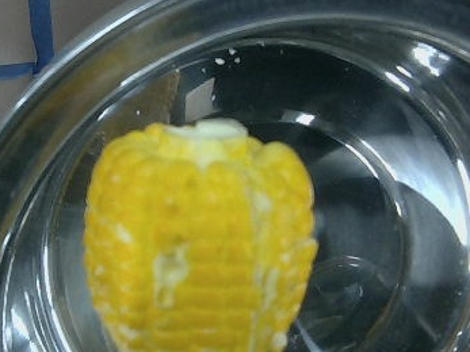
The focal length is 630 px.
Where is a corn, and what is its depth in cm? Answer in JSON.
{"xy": [201, 248], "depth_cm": 13.5}
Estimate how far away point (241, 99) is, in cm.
26.5
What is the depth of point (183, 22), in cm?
16.9
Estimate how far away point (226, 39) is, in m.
0.17
